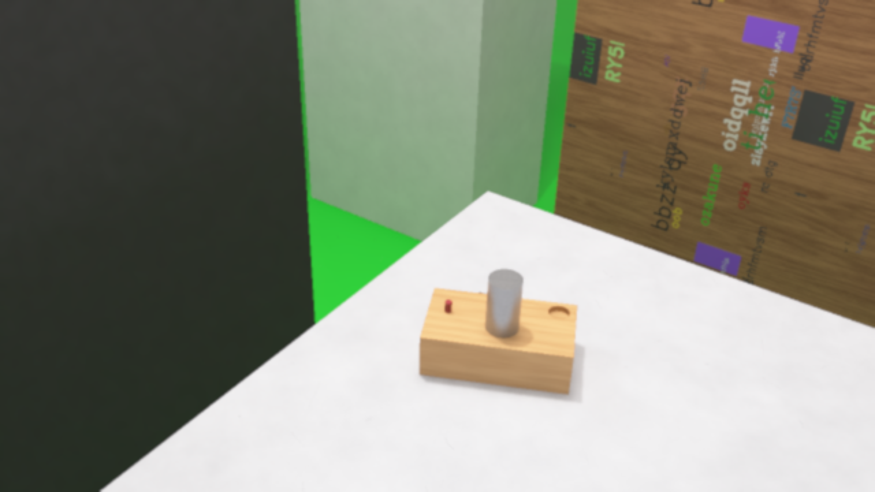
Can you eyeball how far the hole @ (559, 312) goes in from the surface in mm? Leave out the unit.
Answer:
7
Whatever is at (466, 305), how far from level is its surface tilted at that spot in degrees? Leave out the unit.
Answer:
0
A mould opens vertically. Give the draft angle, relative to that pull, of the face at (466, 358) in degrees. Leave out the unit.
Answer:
0
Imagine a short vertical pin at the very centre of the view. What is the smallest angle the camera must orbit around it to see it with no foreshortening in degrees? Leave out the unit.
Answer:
34
